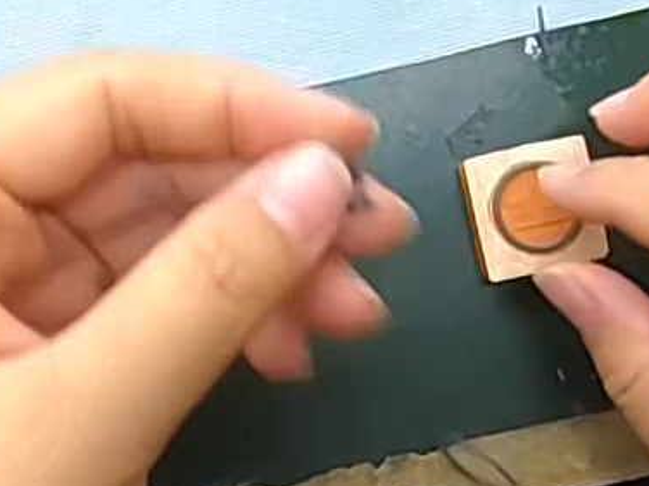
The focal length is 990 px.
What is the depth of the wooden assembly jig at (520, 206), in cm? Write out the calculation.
Edge pixels: (477, 255), (604, 227)
Actual size: about 3.0 cm
Size in the image = sqrt((604 - 477)^2 + (255 - 227)^2) = 130 px
Depth = focal length * actual size / size in the image = 990 * 3.0 / 130 = 22.8 cm
